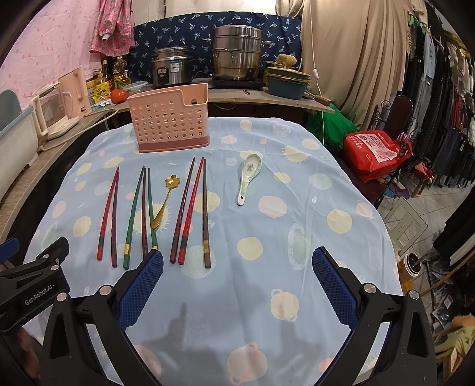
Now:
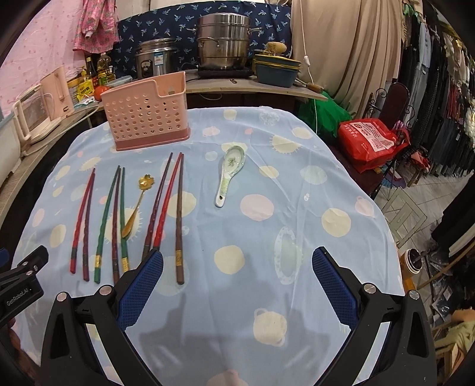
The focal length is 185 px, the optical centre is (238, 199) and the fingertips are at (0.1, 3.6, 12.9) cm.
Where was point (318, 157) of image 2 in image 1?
[324, 166]
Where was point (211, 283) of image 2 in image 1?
[234, 267]
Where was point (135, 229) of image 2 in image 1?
[164, 222]
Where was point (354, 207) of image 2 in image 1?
[355, 209]
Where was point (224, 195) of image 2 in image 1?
[244, 195]
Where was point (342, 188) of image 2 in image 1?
[345, 193]
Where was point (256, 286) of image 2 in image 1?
[273, 270]
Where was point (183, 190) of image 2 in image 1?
[207, 190]
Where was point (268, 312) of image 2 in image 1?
[283, 292]
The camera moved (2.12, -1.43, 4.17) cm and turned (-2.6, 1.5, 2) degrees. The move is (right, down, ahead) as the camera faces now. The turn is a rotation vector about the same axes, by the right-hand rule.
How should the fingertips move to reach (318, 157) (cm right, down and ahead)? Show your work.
In image 1: (324, 166)
Lens distortion: small
Without the rotation = (324, 166) rotated by (2.6, -1.5, -2) degrees = (318, 155)
Disparity in y = 155 - 157 = -2 px, too small to triangulate
Depth ~ 32.0 cm
Right of the camera ~ 15.1 cm
Down from the camera ~ -8.1 cm
From the fingertips = (right, down, depth) - fingertips = (15.1, -8.1, 32.0) - (0.1, 3.6, 12.9) = (15.0, -11.7, 19.1) cm
Between the fingers? no
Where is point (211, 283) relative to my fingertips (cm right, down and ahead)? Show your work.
In image 1: (234, 267)
Lens distortion: too large to triangulate
Depth ~ 18.0 cm
Right of the camera ~ -2.9 cm
Down from the camera ~ 8.9 cm
From the fingertips = (right, down, depth) - fingertips = (-2.9, 8.9, 18.0) - (0.1, 3.6, 12.9) = (-3.0, 5.3, 5.1) cm
Between the fingers? no
